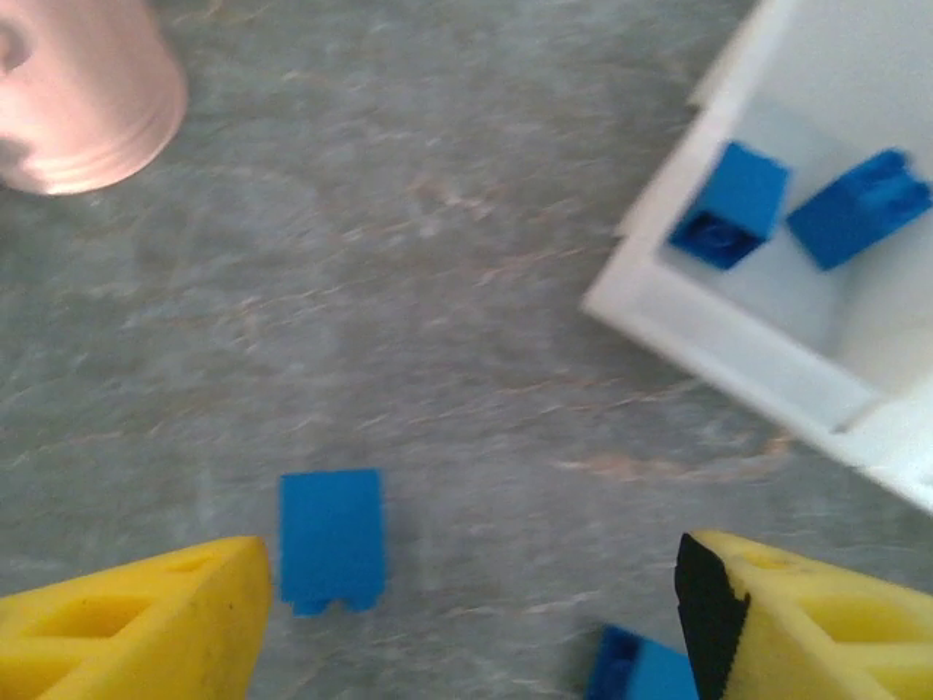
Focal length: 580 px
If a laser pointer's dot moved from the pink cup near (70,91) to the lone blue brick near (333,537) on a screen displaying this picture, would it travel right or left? Right.
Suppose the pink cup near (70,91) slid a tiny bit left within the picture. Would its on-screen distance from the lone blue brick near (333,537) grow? Yes.
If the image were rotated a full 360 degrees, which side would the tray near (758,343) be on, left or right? Right.
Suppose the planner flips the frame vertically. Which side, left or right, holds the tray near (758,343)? Right.
